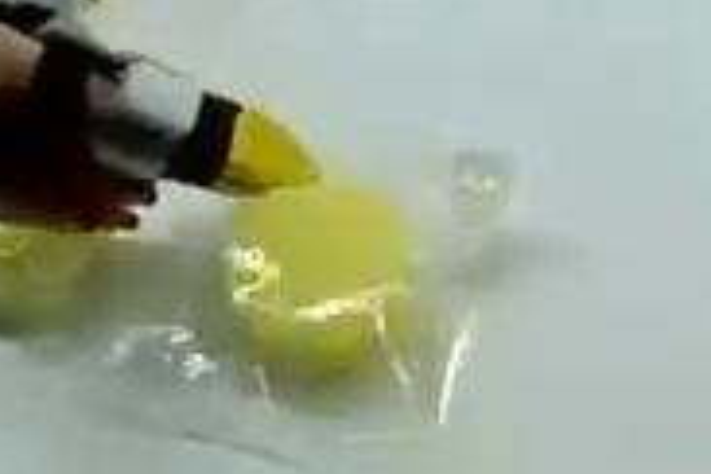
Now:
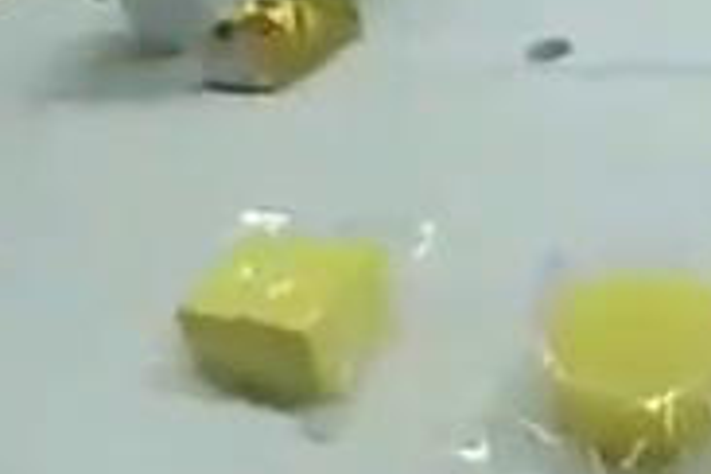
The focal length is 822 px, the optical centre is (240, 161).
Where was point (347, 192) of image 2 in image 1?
hidden
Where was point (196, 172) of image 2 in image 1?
out of view
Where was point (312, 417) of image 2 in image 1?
[37, 346]
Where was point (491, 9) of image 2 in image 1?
out of view
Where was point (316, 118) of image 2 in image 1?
hidden
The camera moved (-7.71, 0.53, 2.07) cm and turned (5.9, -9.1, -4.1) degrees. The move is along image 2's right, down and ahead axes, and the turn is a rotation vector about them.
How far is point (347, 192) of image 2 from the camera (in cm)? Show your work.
In image 1: hidden, so can't triangulate
Depth ~ 53.3 cm
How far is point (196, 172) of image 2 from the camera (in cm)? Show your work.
In image 1: out of view, so can't triangulate
Depth ~ 63.7 cm
